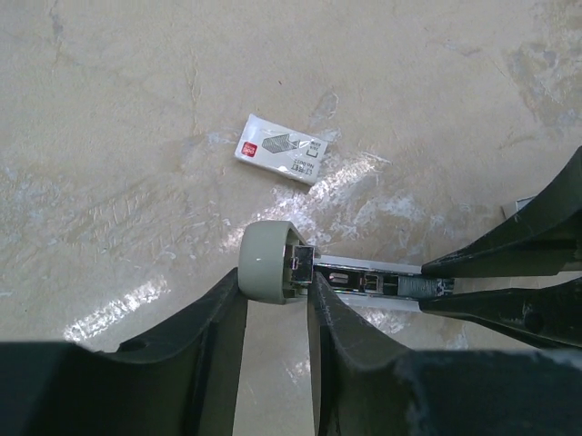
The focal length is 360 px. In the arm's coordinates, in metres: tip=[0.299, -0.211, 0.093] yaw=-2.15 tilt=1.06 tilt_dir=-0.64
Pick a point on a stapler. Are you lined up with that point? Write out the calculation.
Stapler: pixel (265, 262)
Spot straight below the gripper: (277, 279)
Error right in the image ≈ -0.005 m
Error up in the image ≈ 0.006 m
Image right, in the arm's axes = (cos(yaw), sin(yaw)) = (cos(-2.15), sin(-2.15)) = (-0.547, -0.837)
Image up, in the arm's axes = (-sin(yaw), cos(yaw)) = (0.837, -0.547)
Move = error right · image right + error up · image up = -0.005 · (-0.547, -0.837) + 0.006 · (0.837, -0.547) = (0.008, 0.001) m
Goal = tip + move = (0.299, -0.211) + (0.008, 0.001) = (0.307, -0.210) m
Distance to move = √(0.008² + 0.001²) = 0.008 m
Lined up (within 0.02 m)? 0.008 < 0.02, so yes
